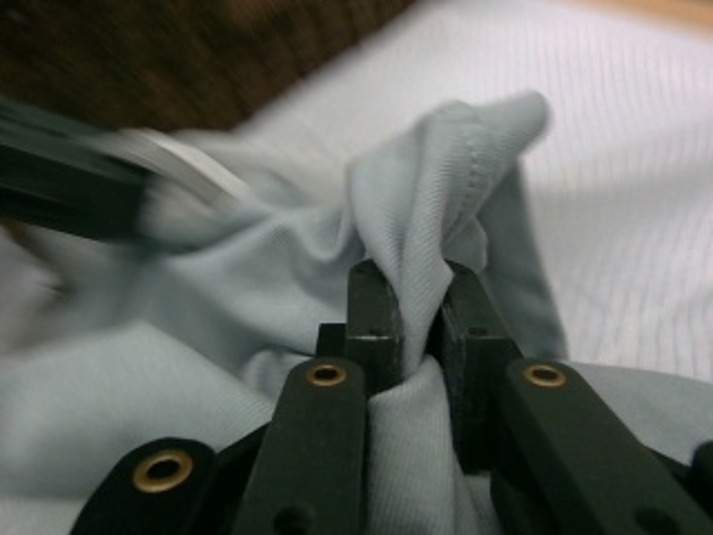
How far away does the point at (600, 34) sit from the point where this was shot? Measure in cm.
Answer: About 27.5 centimetres
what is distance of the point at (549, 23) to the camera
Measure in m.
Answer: About 0.285 metres
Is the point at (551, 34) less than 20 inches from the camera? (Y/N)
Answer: Y
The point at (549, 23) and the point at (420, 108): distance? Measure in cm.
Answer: About 10.9 centimetres
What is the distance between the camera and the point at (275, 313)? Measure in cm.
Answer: About 12.2 centimetres
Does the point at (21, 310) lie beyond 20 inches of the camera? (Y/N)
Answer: N
